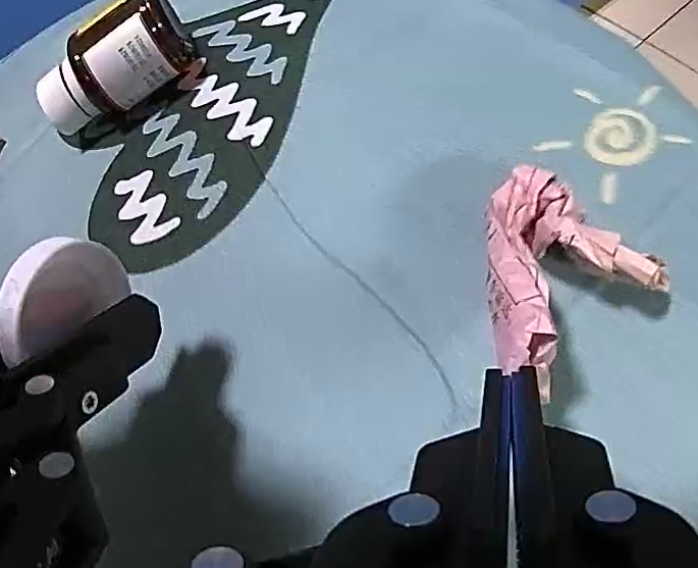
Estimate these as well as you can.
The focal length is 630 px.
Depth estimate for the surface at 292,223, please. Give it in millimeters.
212

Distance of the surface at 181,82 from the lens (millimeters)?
268

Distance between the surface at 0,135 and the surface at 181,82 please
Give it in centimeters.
12.8

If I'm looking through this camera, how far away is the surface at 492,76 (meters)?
0.213

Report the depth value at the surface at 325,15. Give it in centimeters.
25.8

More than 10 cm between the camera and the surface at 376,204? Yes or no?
yes

